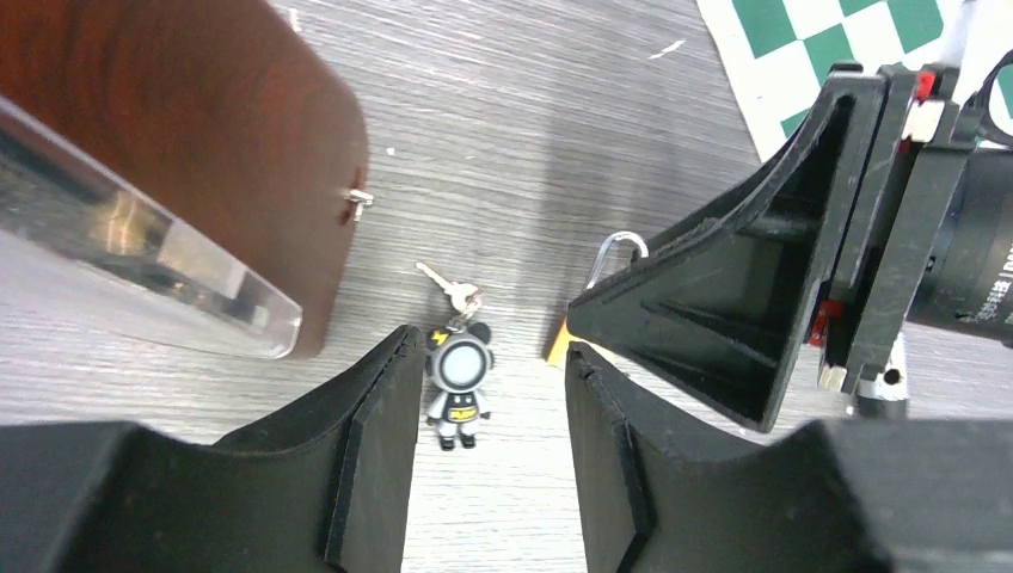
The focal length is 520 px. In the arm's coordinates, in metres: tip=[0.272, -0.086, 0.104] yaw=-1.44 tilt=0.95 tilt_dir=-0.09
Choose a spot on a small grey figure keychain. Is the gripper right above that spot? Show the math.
Small grey figure keychain: pixel (458, 376)
Going straight down, the gripper lands at: (446, 337)
Offset right in the image ≈ 0.006 m
Offset up in the image ≈ -0.017 m
Image right, in the arm's axes = (cos(yaw), sin(yaw)) = (cos(-1.44), sin(-1.44)) = (0.130, -0.991)
Image up, in the arm's axes = (-sin(yaw), cos(yaw)) = (0.991, 0.130)
Move = offset right × image right + offset up × image up = 0.006 × (0.130, -0.991) + (-0.017) × (0.991, 0.130) = (-0.016, -0.008) m
Target = tip + move = (0.272, -0.086) + (-0.016, -0.008) = (0.256, -0.094) m
Length of the move = √((-0.016)² + (-0.008)²) = 0.018 m
Lined up (within 0.02 m)? 0.018 < 0.02, so yes
